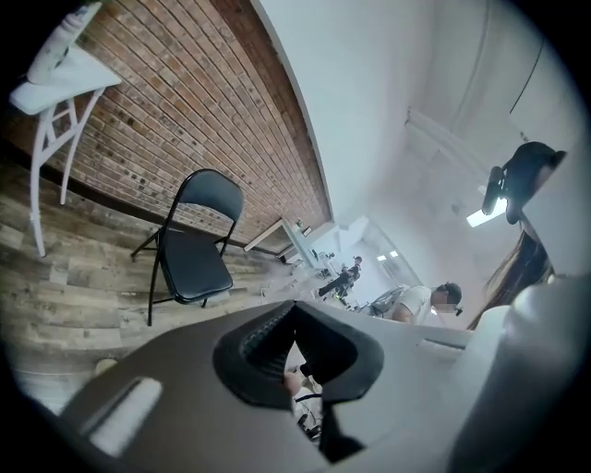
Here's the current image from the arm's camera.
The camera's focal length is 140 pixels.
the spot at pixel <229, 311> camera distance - 1.07 m
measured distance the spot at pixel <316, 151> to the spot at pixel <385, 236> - 2.40 m
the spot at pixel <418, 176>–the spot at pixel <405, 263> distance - 1.73 m
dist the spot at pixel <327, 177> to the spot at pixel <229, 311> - 1.63 m
